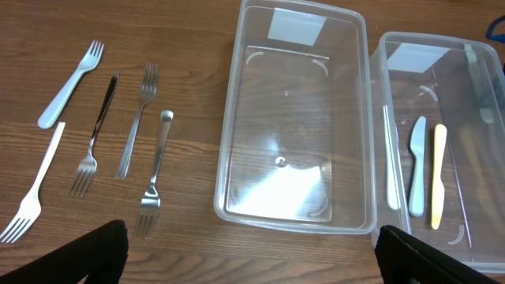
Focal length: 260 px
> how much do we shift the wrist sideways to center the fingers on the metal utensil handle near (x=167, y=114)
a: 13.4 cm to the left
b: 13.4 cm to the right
a: 13.4 cm to the left
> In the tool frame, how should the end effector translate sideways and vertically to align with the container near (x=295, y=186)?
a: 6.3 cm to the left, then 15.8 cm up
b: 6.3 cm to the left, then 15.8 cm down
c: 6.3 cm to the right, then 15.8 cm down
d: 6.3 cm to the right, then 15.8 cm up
c: 6.3 cm to the right, then 15.8 cm down
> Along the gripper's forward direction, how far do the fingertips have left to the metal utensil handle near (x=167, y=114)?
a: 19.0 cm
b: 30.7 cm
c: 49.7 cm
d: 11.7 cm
b: 30.7 cm
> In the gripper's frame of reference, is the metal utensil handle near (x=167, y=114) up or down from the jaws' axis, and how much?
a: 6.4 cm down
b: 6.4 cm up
a: 6.4 cm down
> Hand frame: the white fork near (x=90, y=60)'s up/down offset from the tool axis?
1.2 cm up
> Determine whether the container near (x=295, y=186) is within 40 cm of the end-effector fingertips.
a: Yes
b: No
a: Yes
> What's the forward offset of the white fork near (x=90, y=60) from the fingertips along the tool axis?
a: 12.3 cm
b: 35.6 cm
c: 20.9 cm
b: 35.6 cm
